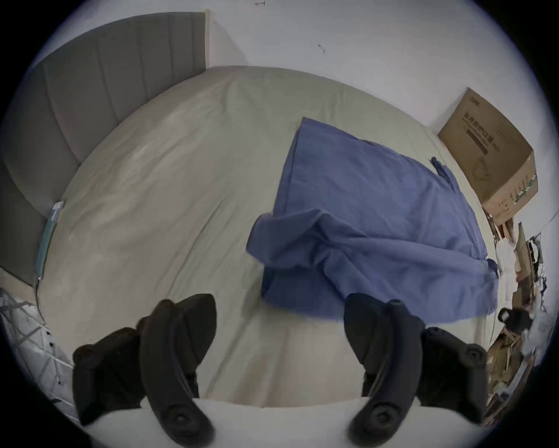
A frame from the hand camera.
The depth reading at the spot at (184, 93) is 33.8 cm.
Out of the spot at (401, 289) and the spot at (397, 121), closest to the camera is the spot at (401, 289).
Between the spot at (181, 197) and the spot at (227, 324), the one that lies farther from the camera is the spot at (181, 197).
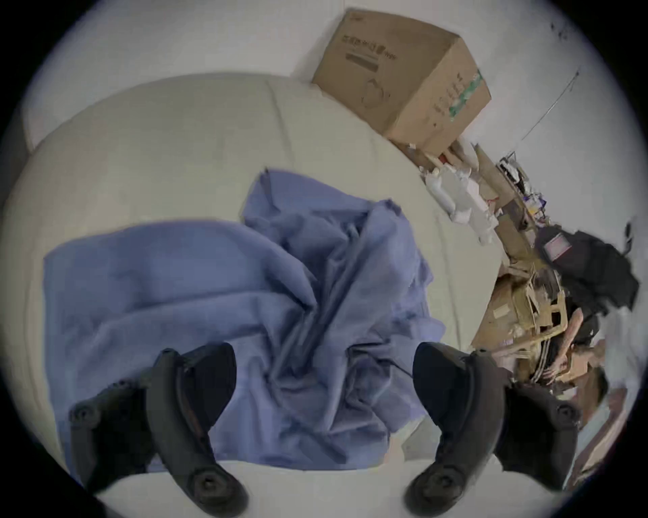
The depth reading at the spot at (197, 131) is 24.5 cm.
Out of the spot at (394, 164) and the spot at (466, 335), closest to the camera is the spot at (466, 335).
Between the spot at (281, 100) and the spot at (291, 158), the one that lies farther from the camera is the spot at (281, 100).
